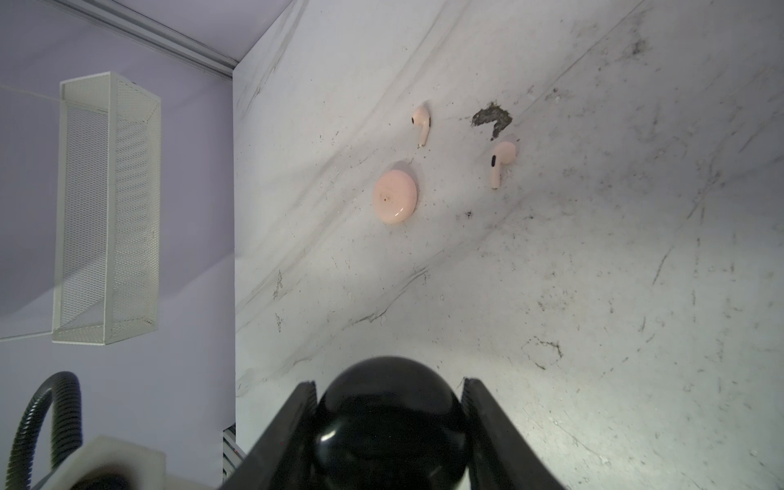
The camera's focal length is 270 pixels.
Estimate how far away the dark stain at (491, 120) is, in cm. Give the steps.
Actual span ~ 2.5 cm
Endpoints: (480, 109), (502, 130)
Apparent span = sqrt((502 - 480)**2 + (130 - 109)**2) = 30 px
Distance from the camera = focal length * actual span / apparent span = 270 * 2.5 / 30 = 22.5 cm
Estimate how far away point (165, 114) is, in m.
0.524
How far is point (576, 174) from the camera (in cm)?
18.3
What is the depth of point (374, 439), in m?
0.080
